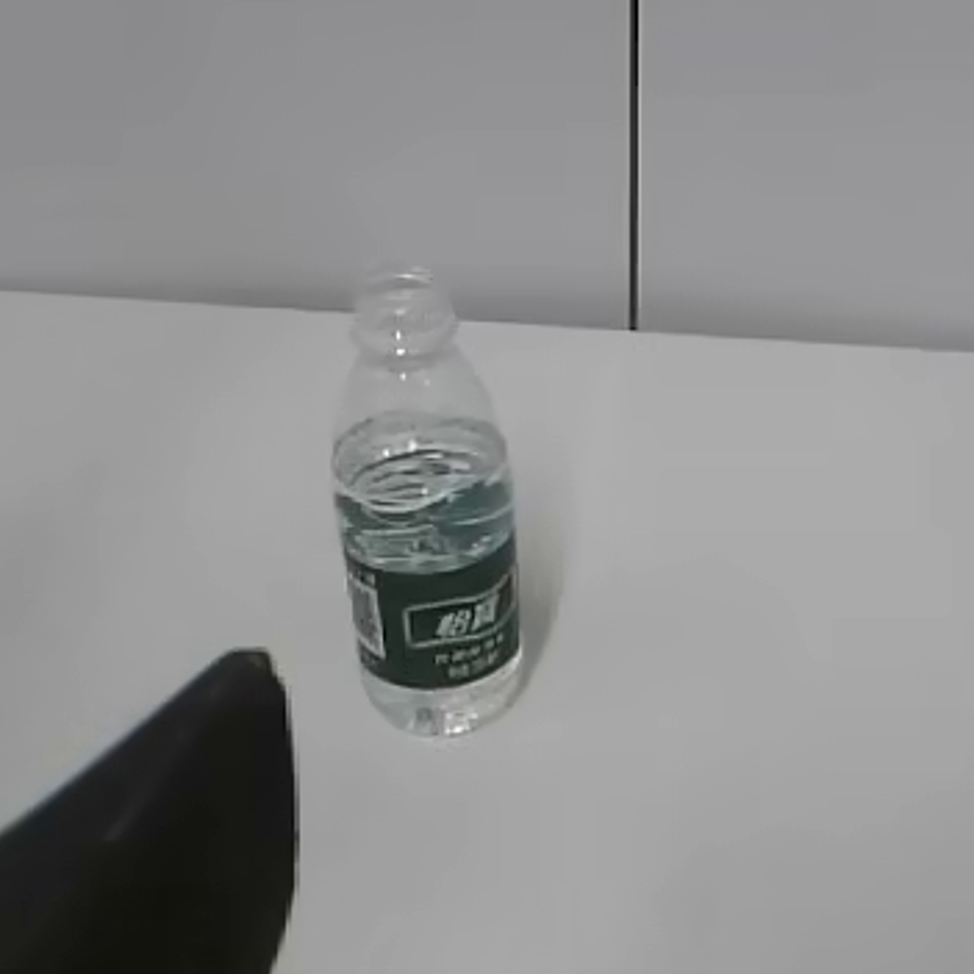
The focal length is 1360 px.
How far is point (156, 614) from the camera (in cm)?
55.2
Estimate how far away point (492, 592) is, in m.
0.474
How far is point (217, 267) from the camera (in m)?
0.781
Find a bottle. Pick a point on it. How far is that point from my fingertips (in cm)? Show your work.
Where the fingertips would meet: pixel (648, 720), depth: about 12.1 cm
Bottle: pixel (428, 517), depth: about 45.1 cm
Forward = object depth - fingertip depth = 45.1 - 12.1 = 33.0 cm
Right of the fingertips: about -7.6 cm
Down from the fingertips: about 0.2 cm
Distance = sqrt(forward^2 + right^2 + down^2) = sqrt(33.0^2 + (-7.6)^2 + 0.2^2) = 33.9 cm
